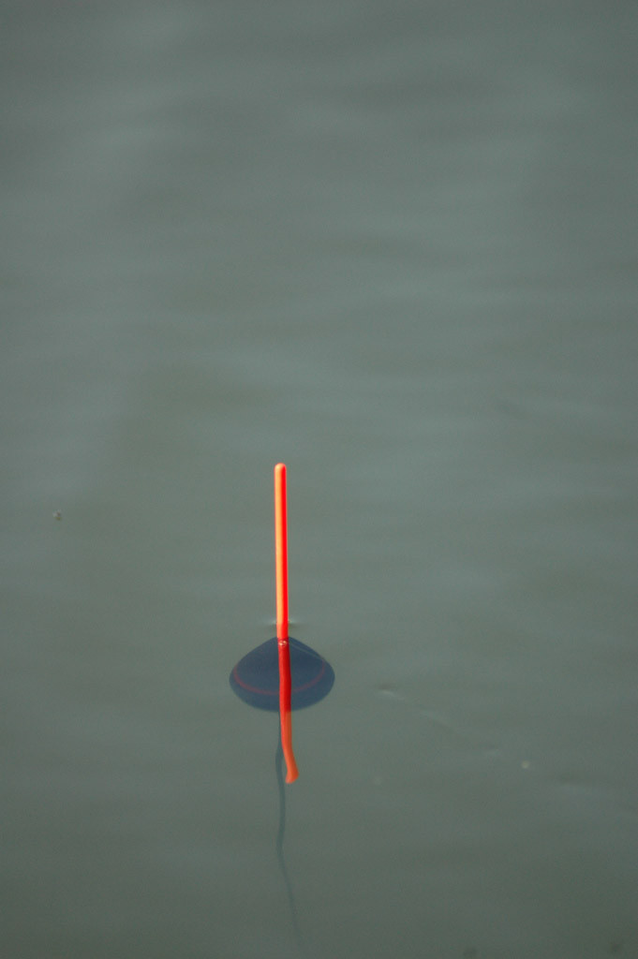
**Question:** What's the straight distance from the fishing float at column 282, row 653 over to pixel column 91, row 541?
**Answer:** 5.6 cm

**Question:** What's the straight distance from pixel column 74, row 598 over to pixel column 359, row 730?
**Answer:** 6.6 cm

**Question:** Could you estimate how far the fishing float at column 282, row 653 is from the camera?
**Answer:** 27.7 cm

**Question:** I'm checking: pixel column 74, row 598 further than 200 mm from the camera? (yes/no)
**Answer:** Yes

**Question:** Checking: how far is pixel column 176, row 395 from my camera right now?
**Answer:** 34.3 cm

